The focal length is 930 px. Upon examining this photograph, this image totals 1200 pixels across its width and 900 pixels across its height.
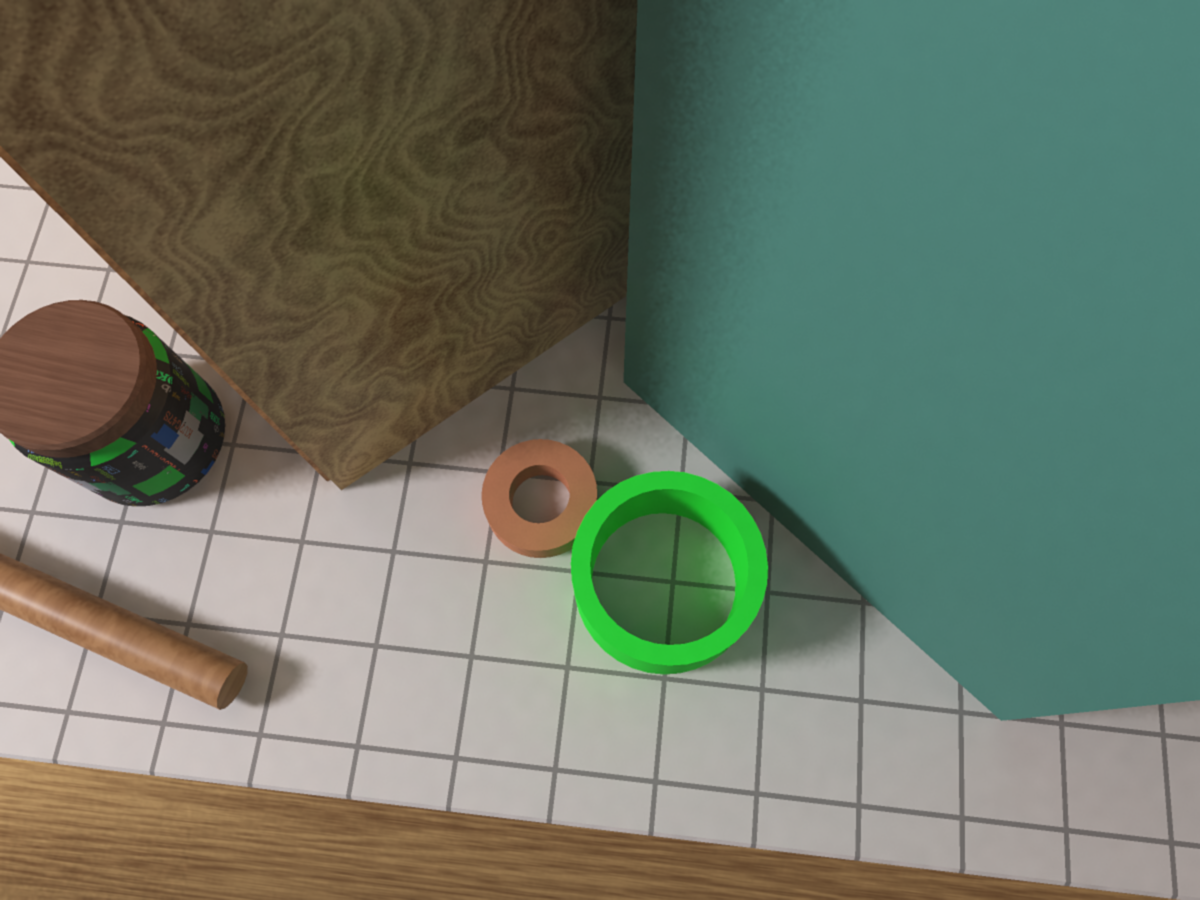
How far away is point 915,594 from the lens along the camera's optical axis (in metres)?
0.431

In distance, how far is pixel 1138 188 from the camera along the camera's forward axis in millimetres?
186

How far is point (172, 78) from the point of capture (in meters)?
0.239

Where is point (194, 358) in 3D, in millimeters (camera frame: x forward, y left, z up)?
(536, 234, 53)

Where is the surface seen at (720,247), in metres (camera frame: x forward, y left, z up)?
(0.331, -0.043, 0.072)

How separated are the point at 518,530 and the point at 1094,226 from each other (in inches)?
13.03

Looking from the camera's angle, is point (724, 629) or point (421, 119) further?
point (724, 629)

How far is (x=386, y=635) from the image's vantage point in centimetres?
48.5

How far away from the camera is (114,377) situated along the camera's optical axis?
0.430m

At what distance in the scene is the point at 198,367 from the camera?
0.534m

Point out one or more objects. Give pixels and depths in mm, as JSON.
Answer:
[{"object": "jar", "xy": [107, 404], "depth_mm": 426}]

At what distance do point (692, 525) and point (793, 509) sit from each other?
5.8cm

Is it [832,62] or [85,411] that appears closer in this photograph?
[832,62]

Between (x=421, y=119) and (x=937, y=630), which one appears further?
(x=937, y=630)

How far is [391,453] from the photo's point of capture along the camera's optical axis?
51.3 cm

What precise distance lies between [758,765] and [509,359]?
0.249m

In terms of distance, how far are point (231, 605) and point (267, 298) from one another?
0.720 ft

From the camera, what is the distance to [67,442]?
420 millimetres
